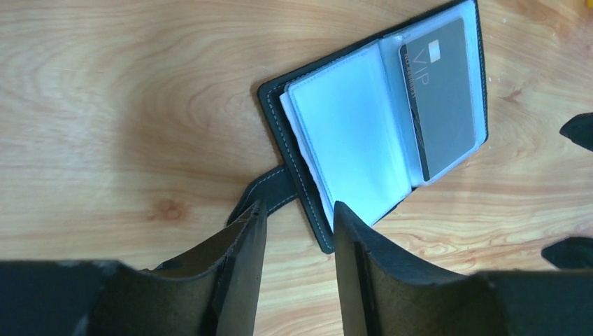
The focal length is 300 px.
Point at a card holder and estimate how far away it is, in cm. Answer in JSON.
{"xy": [340, 168], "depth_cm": 16.1}
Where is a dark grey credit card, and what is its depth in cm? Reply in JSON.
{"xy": [433, 55], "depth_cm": 17.2}
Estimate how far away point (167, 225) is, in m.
0.139
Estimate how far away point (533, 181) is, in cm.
28.6
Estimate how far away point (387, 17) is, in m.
0.166
